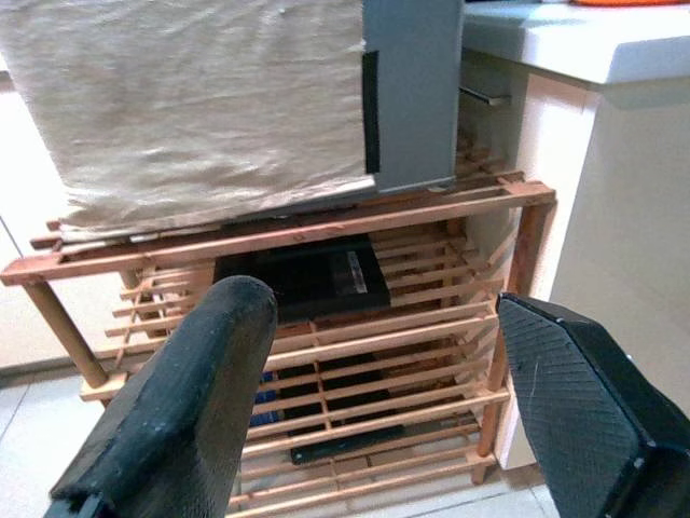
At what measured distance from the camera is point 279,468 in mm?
829

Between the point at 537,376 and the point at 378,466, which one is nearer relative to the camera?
the point at 537,376

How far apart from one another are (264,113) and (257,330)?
1.173 feet

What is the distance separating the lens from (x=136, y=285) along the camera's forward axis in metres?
0.80

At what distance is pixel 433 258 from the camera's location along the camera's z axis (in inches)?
29.92

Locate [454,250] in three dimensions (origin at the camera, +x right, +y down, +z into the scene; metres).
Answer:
(0.185, -0.016, 0.752)

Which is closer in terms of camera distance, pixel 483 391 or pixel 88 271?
pixel 88 271

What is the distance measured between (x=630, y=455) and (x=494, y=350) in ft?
2.30

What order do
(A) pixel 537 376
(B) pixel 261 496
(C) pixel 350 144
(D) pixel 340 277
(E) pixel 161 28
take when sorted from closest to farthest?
(A) pixel 537 376, (E) pixel 161 28, (C) pixel 350 144, (D) pixel 340 277, (B) pixel 261 496

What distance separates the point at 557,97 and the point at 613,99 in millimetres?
70

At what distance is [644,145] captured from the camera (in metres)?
0.45

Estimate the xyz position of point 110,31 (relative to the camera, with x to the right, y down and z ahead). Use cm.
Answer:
(-19.1, -18.5, 35.0)

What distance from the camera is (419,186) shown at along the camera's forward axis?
1.604 ft

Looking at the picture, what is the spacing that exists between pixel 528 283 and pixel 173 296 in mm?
569

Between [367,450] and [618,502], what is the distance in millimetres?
842

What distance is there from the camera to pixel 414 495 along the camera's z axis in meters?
0.86

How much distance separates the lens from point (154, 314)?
0.72m

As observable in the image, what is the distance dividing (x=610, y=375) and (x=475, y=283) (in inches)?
23.81

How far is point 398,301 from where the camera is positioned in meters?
0.64

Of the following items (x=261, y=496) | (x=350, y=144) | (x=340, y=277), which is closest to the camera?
(x=350, y=144)

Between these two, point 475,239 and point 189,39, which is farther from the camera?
point 475,239

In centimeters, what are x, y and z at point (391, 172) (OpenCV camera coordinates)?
(4.8, -9.5, 47.0)

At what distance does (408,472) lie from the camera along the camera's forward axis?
88.4 centimetres
